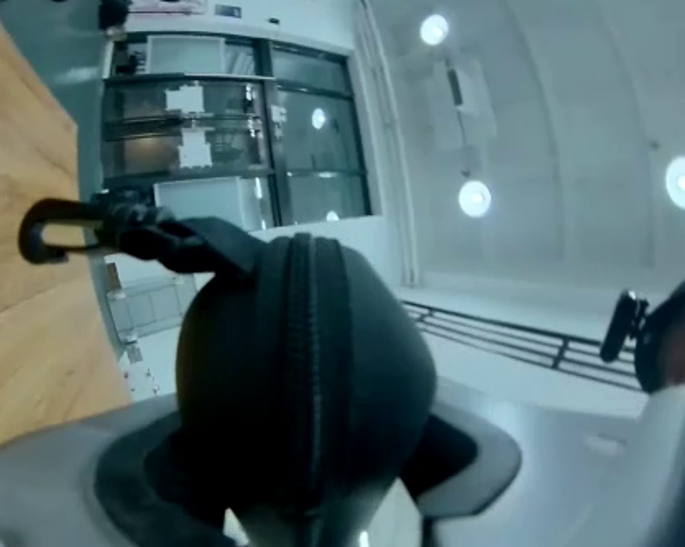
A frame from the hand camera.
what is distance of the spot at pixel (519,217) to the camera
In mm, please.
3150 mm.
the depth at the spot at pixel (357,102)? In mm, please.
3911 mm.
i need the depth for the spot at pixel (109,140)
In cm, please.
208.9 cm.
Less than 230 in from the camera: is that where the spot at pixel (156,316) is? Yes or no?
Yes.
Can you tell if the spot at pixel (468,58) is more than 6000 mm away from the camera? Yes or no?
No.
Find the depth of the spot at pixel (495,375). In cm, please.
149.6 cm.
